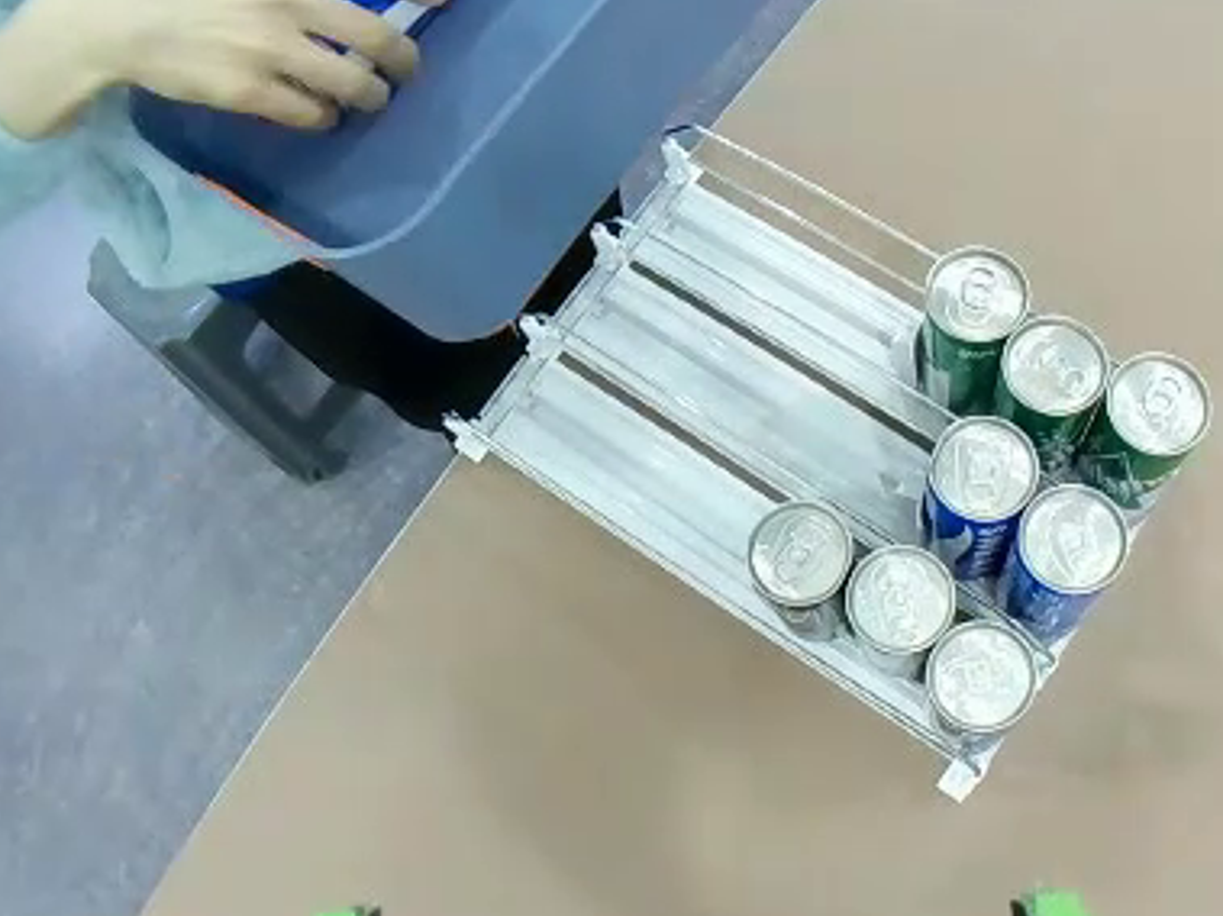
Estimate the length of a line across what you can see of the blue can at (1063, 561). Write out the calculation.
True size ≈ 4.8 cm
Endpoints: (1019, 526), (1100, 591)
Size in pixels = sqrt((1100 - 1019)^2 + (591 - 526)^2) = 104 px
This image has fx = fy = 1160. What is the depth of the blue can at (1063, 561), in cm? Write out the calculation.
Distance = focal length * true size / size in pixels = 1160 * 4.8 / 104 = 53.5 cm
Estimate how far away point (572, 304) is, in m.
0.732
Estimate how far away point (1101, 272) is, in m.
0.685
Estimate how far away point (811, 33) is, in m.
0.756
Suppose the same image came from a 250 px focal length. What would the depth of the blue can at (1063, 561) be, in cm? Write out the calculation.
Distance = focal length * true size / size in pixels = 250 * 4.8 / 104 = 11.5 cm
